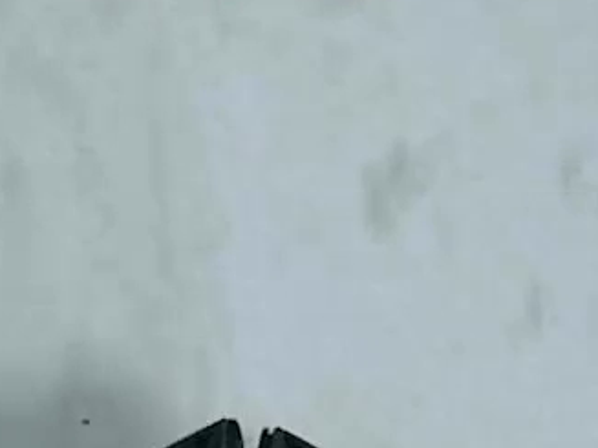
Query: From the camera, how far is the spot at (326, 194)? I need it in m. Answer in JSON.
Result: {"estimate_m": 0.164}
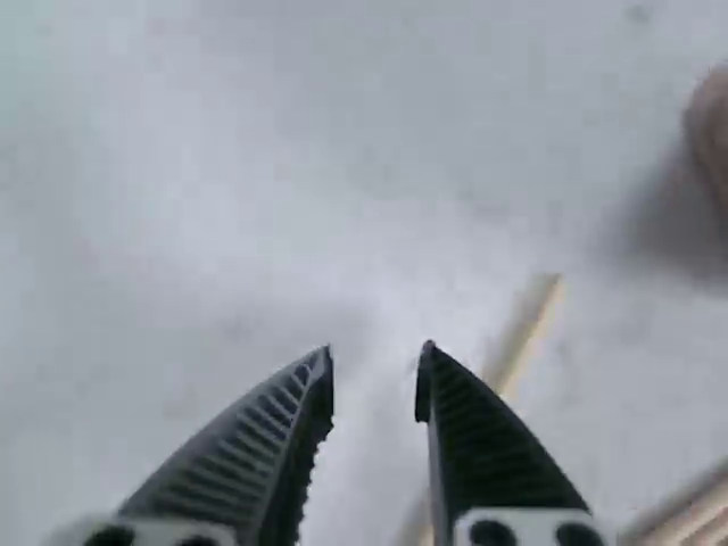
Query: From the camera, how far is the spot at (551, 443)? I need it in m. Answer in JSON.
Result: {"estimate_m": 0.152}
